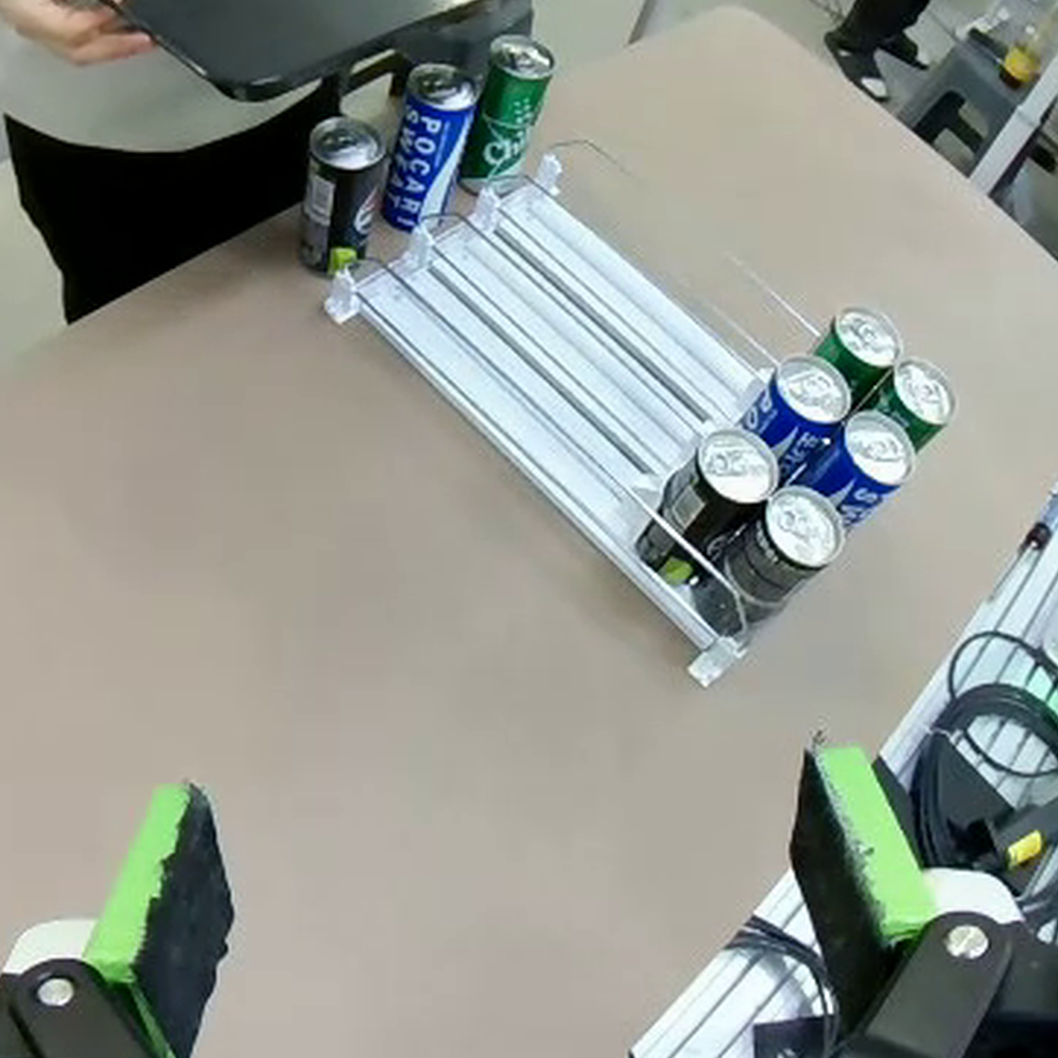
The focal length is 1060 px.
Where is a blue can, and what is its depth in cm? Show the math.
Location: (799, 410)
Opposite edges: (763, 382), (826, 440)
Apparent size = sqrt((826 - 763)**2 + (440 - 382)**2) = 86 px
Actual size ~ 5.3 cm
Depth = focal length * actual size / apparent size = 1060 * 5.3 / 86 = 65.3 cm
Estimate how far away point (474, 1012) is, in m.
0.541
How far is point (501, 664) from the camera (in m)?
0.650
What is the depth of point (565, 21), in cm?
250.6
